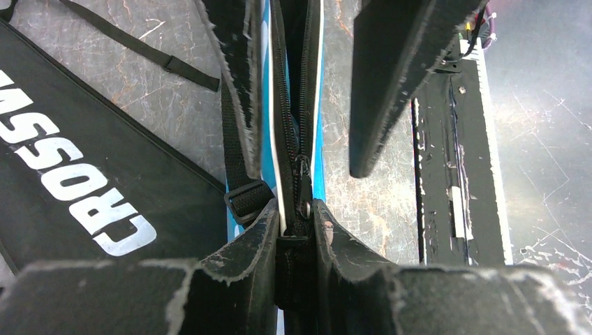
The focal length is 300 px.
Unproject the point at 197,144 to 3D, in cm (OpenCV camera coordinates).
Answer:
(-13.0, -3.1, 38.3)

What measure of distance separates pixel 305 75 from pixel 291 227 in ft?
0.236

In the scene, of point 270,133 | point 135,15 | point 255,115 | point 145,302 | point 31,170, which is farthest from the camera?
point 135,15

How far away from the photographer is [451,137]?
44.4 centimetres

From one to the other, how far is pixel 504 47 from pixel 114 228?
0.640 meters

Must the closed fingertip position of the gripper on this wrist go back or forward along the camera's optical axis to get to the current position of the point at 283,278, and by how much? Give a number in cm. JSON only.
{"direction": "back", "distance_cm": 4.5}

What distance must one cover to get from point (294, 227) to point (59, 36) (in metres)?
0.461

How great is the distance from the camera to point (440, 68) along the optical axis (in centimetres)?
46.9

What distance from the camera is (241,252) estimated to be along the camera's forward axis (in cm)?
8.4

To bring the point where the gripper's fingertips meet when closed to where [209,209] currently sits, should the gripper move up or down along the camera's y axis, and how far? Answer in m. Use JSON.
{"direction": "down", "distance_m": 0.029}

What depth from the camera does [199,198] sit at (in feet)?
1.168

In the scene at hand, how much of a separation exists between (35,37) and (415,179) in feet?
1.752

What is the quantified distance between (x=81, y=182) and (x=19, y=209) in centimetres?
6.0

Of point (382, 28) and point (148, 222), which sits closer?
point (382, 28)

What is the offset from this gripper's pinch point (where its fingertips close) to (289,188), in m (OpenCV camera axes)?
(-0.003, -0.010, -0.022)

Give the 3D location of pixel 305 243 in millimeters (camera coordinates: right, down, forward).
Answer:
(2, 27, 107)

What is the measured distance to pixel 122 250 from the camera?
1.023 ft

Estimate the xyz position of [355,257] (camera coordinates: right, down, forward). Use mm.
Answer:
(14, 23, 79)

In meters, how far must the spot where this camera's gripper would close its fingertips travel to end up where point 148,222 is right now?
0.247

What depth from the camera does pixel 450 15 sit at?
0.257 feet

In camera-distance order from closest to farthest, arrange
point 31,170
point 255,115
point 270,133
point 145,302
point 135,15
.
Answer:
point 145,302
point 255,115
point 270,133
point 31,170
point 135,15

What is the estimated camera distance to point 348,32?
0.470 metres

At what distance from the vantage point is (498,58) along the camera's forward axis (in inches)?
19.83

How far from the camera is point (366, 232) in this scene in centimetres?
38.5

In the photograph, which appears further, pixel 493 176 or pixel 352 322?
pixel 493 176

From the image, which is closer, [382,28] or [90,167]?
[382,28]

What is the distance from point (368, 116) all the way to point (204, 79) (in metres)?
0.352
